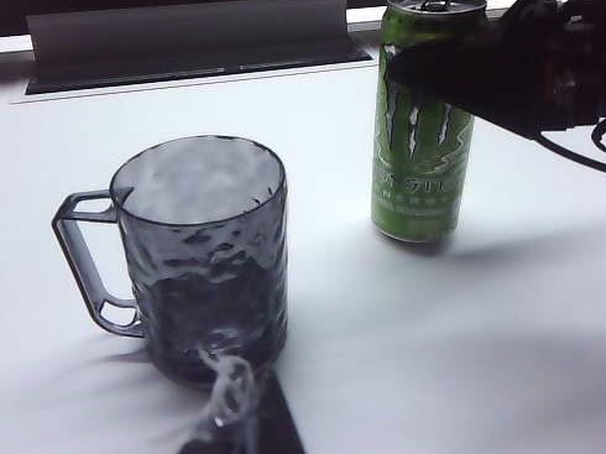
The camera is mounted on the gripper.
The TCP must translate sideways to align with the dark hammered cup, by 3 cm to the left.
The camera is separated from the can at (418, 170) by 32 cm.
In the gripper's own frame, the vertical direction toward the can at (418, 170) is down.
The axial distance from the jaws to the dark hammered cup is 12 cm.
